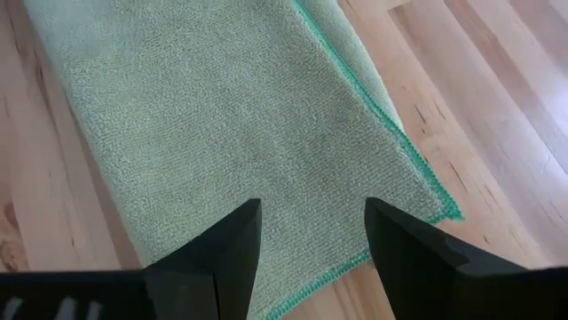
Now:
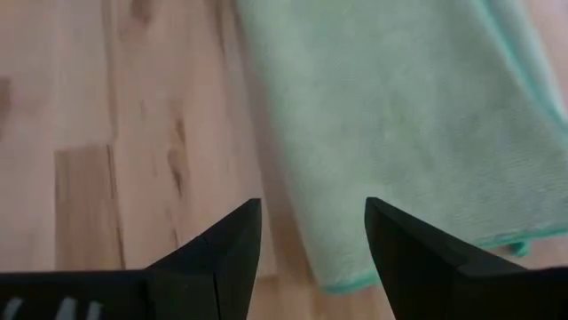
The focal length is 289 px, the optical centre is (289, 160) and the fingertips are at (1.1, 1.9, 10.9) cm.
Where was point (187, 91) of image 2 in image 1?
[14, 170]
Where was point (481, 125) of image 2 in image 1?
[328, 143]
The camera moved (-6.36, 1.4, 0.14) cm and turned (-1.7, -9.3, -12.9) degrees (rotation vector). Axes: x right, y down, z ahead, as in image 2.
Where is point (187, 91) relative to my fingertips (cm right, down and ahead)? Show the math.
Match in image 1: (14, 170)
Lens distortion: small
With the camera's turn undone = (14, 170) rotated by (1.7, 9.3, 12.9) degrees = (96, 111)
Disparity in x = 96 - 187 = -91 px
Pixels from centre = 96 - 289 = -193 px
Depth = (focal length · move right - pixels from centre · move ahead) / disparity = (289 · (-6.36) - (-193) · 0.14) / (-91) = (-1838.04 - (-27.02)) / (-91) = -1811.02 / (-91) = 19.9 cm
Right of the camera = (x - centre x) · depth / focal length = (187 - 289) · 19.9 / 289 = -7.0 cm
Down from the camera = (y - centre y) · depth / focal length = (91 - 160) · 19.9 / 289 = -4.8 cm
From the fingertips = (right, down, depth) - fingertips = (-7.0, -4.8, 19.9) - (1.1, 1.9, 10.9) = (-8.1, -6.7, 9.0) cm
Is that point where the fingertips would close? no
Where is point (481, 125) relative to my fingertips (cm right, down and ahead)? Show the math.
Match in image 1: (328, 143)
Lens distortion: small
With the camera's turn undone = (328, 143) rotated by (1.7, 9.3, 12.9) degrees = (381, 149)
Disparity in x = 381 - 481 = -100 px
Pixels from centre = 381 - 289 = 92 px
Depth = (focal length · move right - pixels from centre · move ahead) / disparity = (289 · (-6.36) - 92 · 0.14) / (-100) = (-1838.04 - 12.88) / (-100) = -1850.92 / (-100) = 18.5 cm
Right of the camera ≈ 12.5 cm
Down from the camera ≈ -2.3 cm
From the fingertips = (right, down, depth) - fingertips = (12.5, -2.3, 18.5) - (1.1, 1.9, 10.9) = (11.4, -4.2, 7.6) cm
Is that point where the fingertips would close? no
